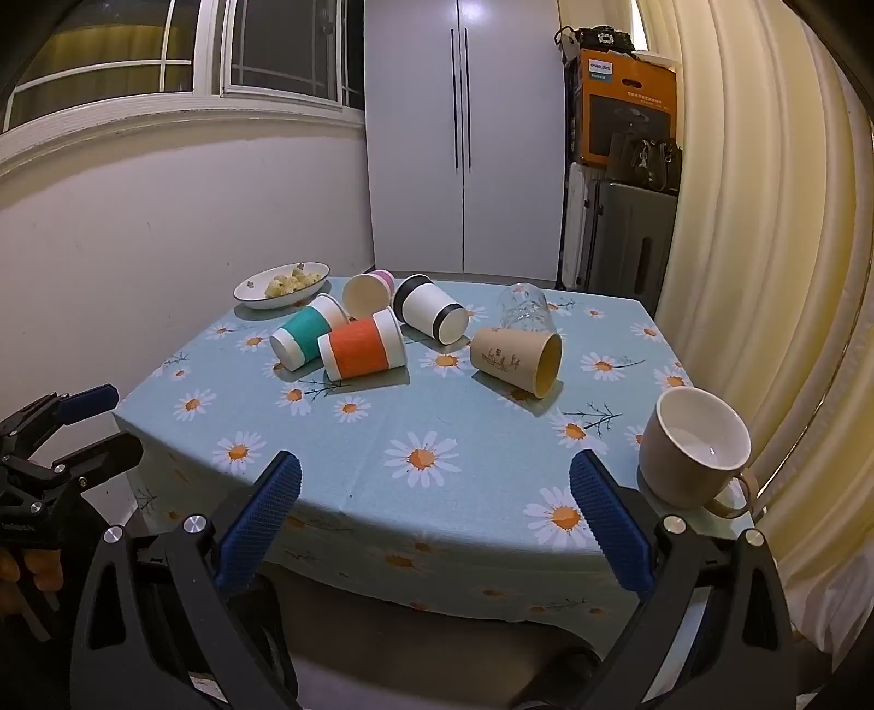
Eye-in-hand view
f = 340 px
Quick one: is the pink cup at 369,293 closer to the lens than the beige paper cup at 517,358, or farther?
Answer:
farther
Express, in the camera's frame, the shift needed to bring the beige paper cup at 517,358 to the location of the teal-sleeved cup at 306,333: left/right, up/down, forward/back.
Answer:
left: 238mm, up: 31mm, forward: 60mm
For the orange-sleeved cup at 362,350 to end up at the beige paper cup at 517,358, does it shift right or left?
Answer:
right
Horizontally in the photo, is the path from the pink cup at 369,293 to the beige paper cup at 517,358 to the right or to the left?
Answer:
right
From the black-banded white cup at 432,309 to the beige paper cup at 517,358: what is the 3D move in camera-relative left/right, up/down and forward/back?
Answer:
right: 85mm, down: 64mm, back: 97mm
Given a maximum jaw aperture of 37mm, is the orange-sleeved cup at 362,350 narrow enough to be grasped between the jaws?
Answer:
no
